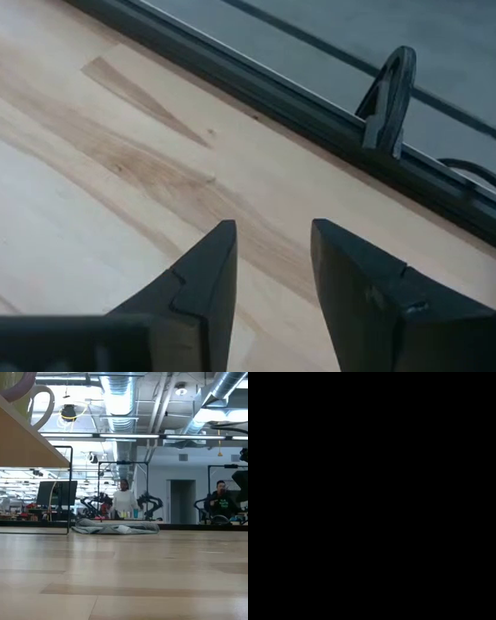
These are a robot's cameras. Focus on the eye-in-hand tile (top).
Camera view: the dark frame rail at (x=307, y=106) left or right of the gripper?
I'd say right.

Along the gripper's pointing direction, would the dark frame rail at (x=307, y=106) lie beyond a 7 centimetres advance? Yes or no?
yes

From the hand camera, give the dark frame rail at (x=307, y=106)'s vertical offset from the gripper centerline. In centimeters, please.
About 0.3 centimetres up.

